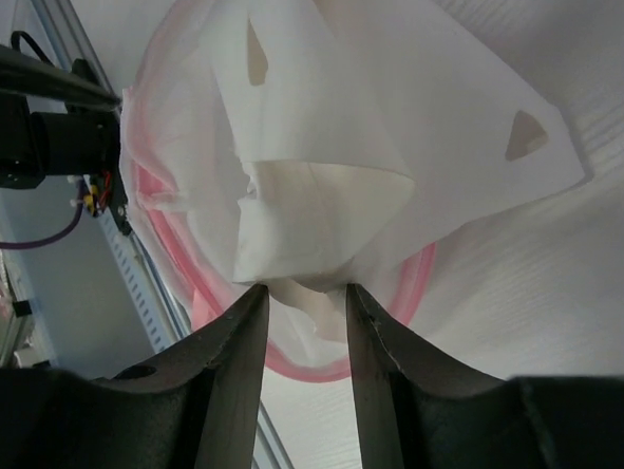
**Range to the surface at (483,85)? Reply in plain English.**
Seen from the camera, the surface at (483,85) lies at a depth of 7 in.

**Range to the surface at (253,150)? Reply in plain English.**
Seen from the camera, the surface at (253,150) lies at a depth of 4 in.

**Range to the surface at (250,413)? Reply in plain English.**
Seen from the camera, the surface at (250,413) lies at a depth of 4 in.

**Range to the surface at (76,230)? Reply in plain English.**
Seen from the camera, the surface at (76,230) lies at a depth of 22 in.

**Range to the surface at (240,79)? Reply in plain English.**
Seen from the camera, the surface at (240,79) lies at a depth of 4 in.

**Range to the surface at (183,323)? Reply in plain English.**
Seen from the camera, the surface at (183,323) lies at a depth of 16 in.

